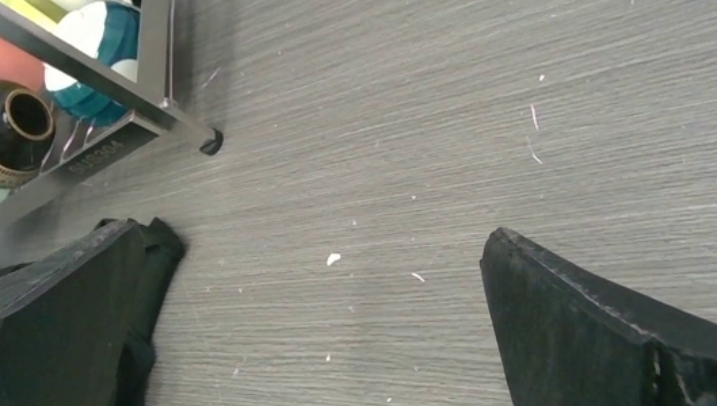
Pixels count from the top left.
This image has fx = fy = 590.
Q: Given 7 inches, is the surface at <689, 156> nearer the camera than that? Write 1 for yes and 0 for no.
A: 0
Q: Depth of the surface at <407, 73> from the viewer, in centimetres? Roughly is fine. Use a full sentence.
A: Looking through the camera, the surface at <407, 73> is about 40 centimetres away.
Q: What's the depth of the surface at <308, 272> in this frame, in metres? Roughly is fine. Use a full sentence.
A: Along the camera's viewing axis, the surface at <308, 272> is 0.40 metres out.
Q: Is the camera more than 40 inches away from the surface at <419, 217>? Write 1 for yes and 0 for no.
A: 0
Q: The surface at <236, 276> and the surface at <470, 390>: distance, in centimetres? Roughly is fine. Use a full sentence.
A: The distance from the surface at <236, 276> to the surface at <470, 390> is 19 centimetres.
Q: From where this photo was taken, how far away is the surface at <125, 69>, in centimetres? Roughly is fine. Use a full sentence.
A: The surface at <125, 69> has a depth from the camera of 47 centimetres.
